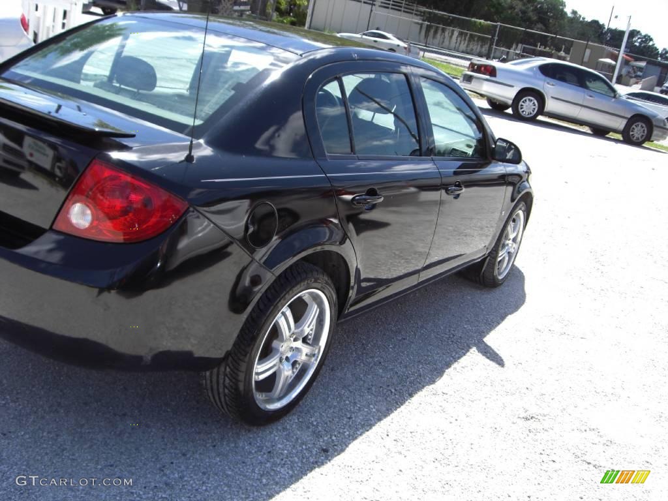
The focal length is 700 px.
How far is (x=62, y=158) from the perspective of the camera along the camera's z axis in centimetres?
243

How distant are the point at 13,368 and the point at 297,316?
1292 mm

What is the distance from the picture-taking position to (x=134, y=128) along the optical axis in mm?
2656

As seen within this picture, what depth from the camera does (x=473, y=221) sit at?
4512mm

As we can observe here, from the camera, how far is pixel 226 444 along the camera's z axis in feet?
9.68

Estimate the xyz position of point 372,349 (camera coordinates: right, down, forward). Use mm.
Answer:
(226, 579, 4098)

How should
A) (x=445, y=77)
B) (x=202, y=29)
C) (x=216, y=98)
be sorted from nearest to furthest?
(x=216, y=98) < (x=202, y=29) < (x=445, y=77)

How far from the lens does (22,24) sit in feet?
24.1

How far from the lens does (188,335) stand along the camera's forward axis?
2555 millimetres

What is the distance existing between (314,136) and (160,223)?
93cm

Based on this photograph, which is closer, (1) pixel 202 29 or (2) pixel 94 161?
(2) pixel 94 161

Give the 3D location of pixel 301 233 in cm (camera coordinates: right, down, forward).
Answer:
(-13, -7, 287)

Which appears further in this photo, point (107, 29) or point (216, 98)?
point (107, 29)

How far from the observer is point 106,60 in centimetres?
326

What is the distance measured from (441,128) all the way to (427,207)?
0.62 meters

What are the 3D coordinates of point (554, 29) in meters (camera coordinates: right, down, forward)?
(23.57, -23.64, 75.44)

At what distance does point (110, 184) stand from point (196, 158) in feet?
1.07

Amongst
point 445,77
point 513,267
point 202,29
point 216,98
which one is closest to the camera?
point 216,98

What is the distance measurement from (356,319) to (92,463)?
6.98 ft

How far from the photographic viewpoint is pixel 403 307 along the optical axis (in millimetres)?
4840

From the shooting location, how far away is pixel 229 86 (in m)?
2.94

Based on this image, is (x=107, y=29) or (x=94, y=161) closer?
(x=94, y=161)

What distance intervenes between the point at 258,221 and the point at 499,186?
2568mm
